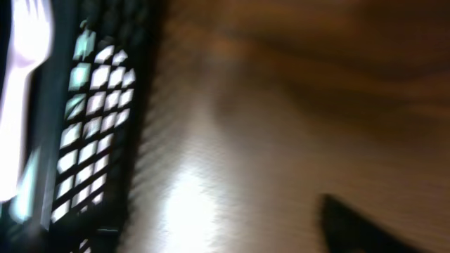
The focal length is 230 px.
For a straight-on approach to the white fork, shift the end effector 13 centimeters to the left and 7 centimeters up.
